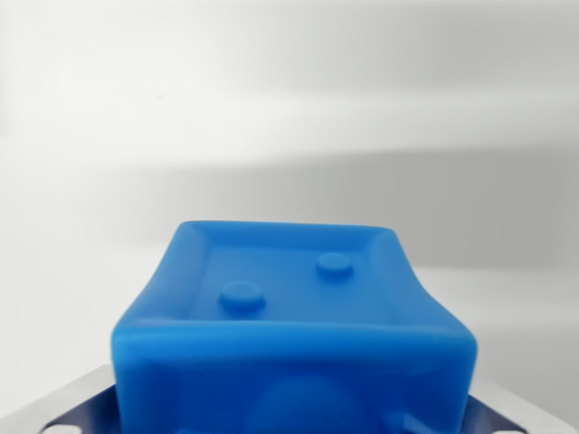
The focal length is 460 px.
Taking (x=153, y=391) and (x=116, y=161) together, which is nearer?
(x=153, y=391)

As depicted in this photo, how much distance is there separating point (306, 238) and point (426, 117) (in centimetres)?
12.4

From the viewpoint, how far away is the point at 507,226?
21.7 cm

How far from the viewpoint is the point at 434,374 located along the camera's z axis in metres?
0.075

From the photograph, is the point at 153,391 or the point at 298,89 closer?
the point at 153,391

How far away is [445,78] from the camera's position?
0.648ft

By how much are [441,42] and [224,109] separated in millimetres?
96

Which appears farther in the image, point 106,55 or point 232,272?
point 106,55

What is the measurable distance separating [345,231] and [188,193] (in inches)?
4.89

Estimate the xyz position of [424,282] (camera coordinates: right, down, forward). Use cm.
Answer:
(6.3, 3.1, 22.5)

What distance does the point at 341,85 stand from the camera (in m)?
0.198

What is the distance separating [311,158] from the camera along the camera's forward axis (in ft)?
0.681

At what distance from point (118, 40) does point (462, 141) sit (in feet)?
0.506

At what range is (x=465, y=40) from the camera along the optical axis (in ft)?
0.634

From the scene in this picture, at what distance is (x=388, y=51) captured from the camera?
194 mm

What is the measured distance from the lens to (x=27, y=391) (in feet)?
0.798

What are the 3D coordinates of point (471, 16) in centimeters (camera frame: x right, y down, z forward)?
(7.2, -8.3, 19.1)

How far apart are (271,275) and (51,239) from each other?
0.560ft

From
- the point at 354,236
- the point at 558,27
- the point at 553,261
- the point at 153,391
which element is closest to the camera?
the point at 153,391

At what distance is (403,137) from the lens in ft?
0.672

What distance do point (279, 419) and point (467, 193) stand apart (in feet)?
0.541

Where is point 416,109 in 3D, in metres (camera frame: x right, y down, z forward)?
(0.052, -0.048, 0.201)

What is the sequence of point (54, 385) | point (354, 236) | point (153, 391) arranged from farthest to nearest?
1. point (54, 385)
2. point (354, 236)
3. point (153, 391)
